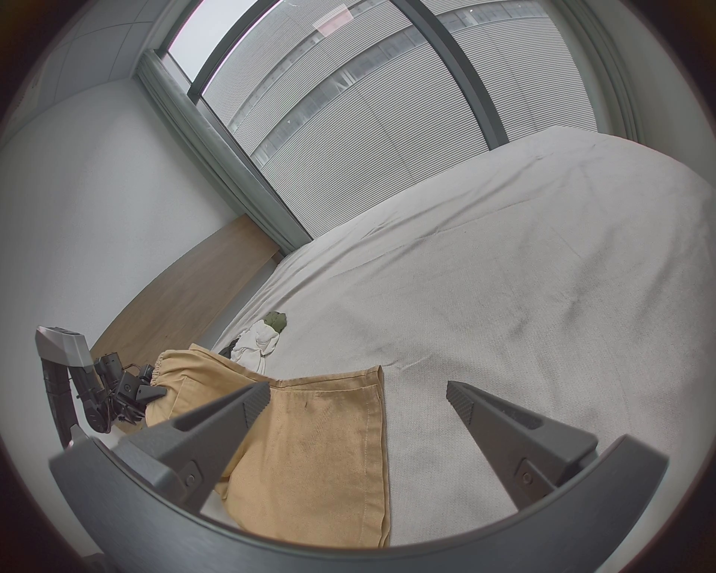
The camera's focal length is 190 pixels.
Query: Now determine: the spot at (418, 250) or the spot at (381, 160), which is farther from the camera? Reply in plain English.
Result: Comparing how far the spot at (418, 250) and the spot at (381, 160) are from the camera, the farther is the spot at (381, 160).
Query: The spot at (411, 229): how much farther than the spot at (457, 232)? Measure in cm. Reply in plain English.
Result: The depth of the spot at (411, 229) exceeds that of the spot at (457, 232) by 13.4cm.
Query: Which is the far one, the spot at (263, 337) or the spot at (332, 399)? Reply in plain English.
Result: Of the spot at (263, 337) and the spot at (332, 399), the one farther from the camera is the spot at (263, 337).
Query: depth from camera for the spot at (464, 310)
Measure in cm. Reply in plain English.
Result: The spot at (464, 310) lies at roughly 23.4cm from the camera.
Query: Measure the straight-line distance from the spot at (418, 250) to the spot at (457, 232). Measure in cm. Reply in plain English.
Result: From the spot at (418, 250) to the spot at (457, 232) it is 9.1cm.
